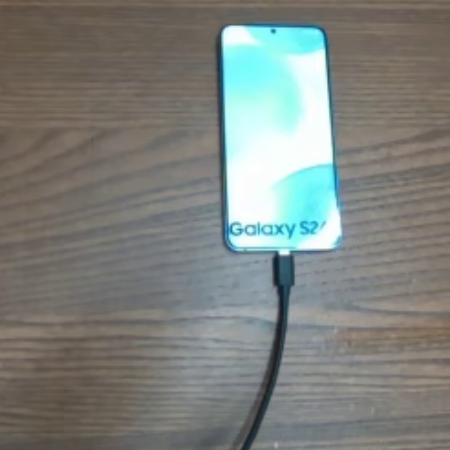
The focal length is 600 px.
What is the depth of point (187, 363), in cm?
36.7
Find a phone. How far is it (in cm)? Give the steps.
Location: (282, 205)
Opposite edges: (277, 26), (283, 249)
Size in pixels = √((283 - 277)² + (249 - 26)²) = 223 px
Real size ≈ 15.6 cm
Depth = focal length · real size / size in pixels = 600 · 15.6 / 223 = 42.0 cm
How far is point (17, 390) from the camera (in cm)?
35.2
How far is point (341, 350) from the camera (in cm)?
38.1
